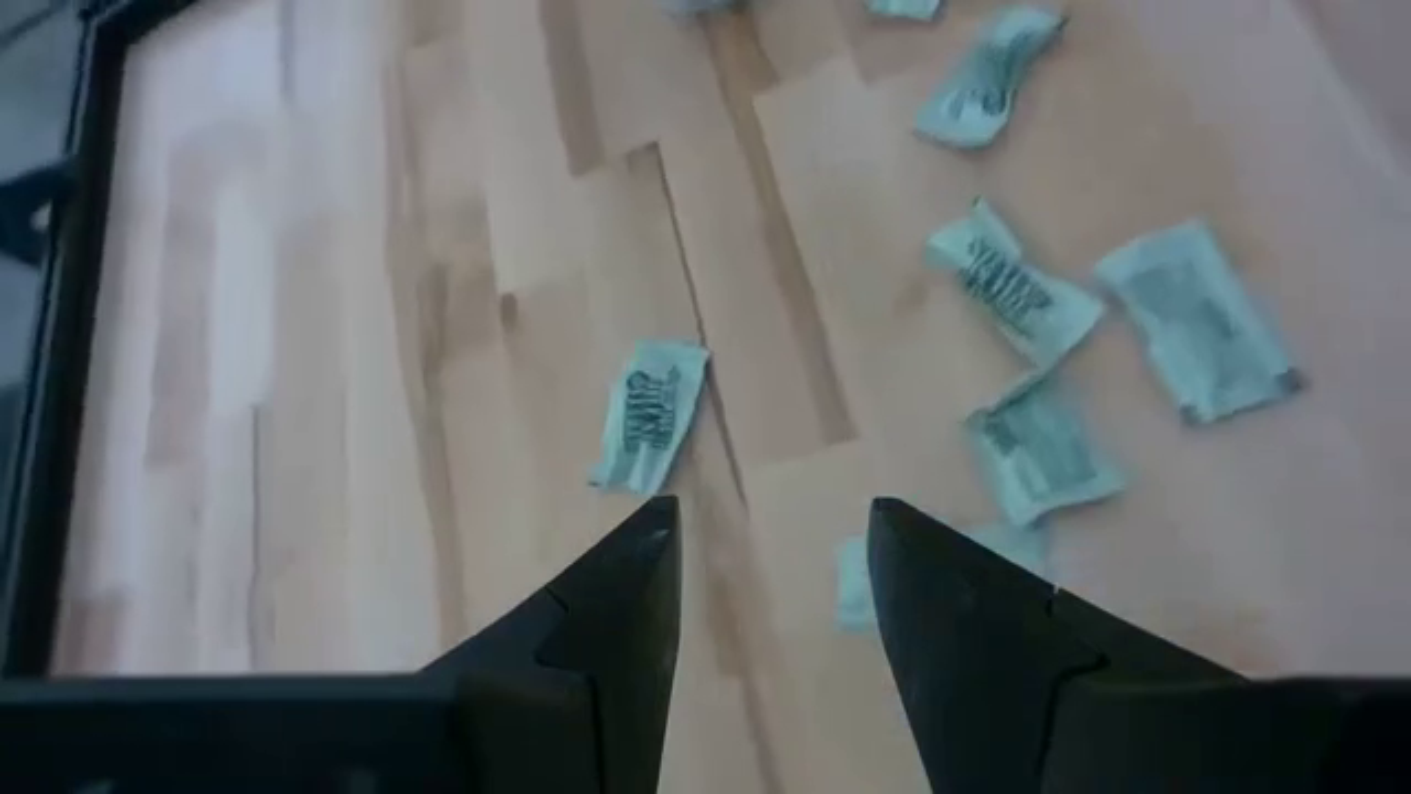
Prompt: If only the right half of the picture were blacked out, would the pale green paper sweetener packet @ column 1046, row 470 be mostly blacked out too?
Response: yes

Prompt: Turning the image 90 degrees clockwise, in which half would the pale green paper sweetener packet @ column 1046, row 470 land, bottom or top?
Response: bottom

